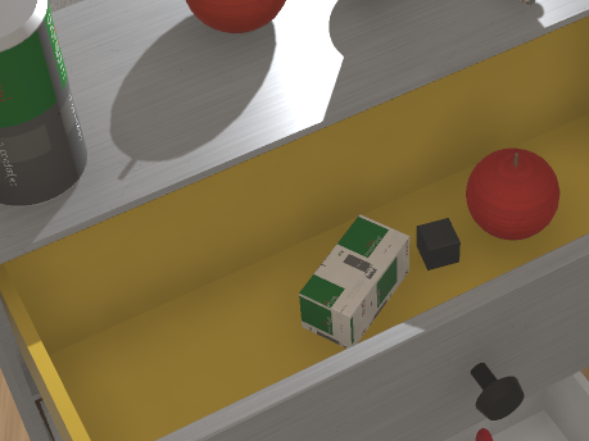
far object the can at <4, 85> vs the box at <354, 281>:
the box
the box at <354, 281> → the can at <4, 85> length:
25.4 centimetres
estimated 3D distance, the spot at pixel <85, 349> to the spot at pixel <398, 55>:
26.8 centimetres
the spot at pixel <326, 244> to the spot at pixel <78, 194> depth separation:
13.0 centimetres
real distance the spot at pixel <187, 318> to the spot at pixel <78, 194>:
13.6 centimetres
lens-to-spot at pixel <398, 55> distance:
80.5 centimetres
